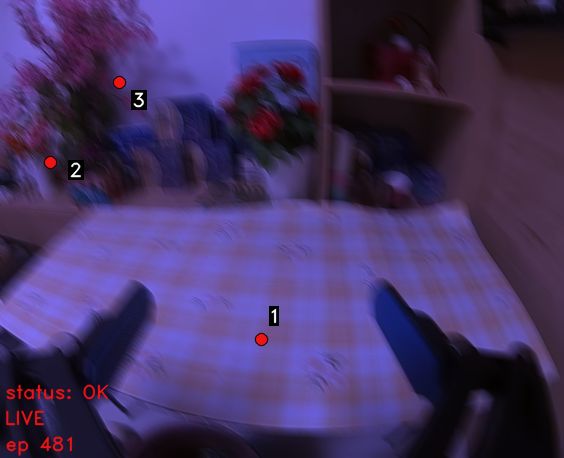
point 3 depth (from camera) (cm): 94.4
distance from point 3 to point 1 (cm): 119.7
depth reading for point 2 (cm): 103.5
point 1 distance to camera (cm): 42.0
